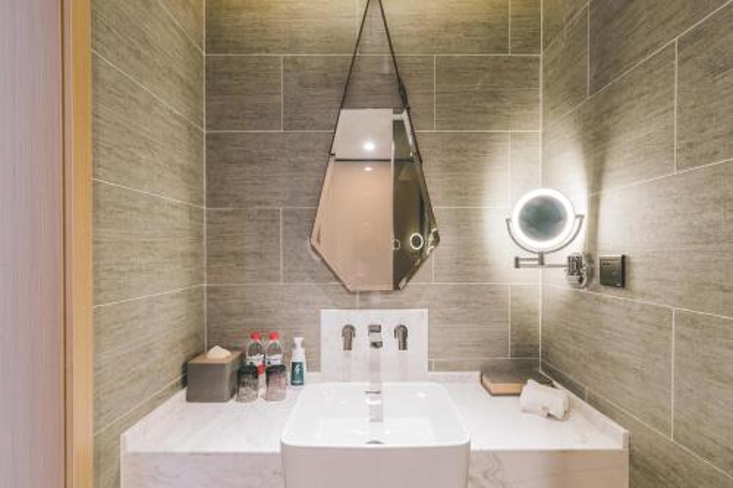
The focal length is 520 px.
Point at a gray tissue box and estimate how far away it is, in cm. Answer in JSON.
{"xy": [213, 378], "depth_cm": 148.9}
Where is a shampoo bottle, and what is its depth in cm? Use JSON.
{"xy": [298, 364], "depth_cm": 161.6}
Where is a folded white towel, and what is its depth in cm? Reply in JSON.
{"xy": [544, 400], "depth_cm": 138.5}
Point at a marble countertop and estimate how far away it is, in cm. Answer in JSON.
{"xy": [273, 418], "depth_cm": 139.3}
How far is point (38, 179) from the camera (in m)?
1.042
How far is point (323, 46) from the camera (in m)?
1.661
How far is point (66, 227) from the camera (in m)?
1.053
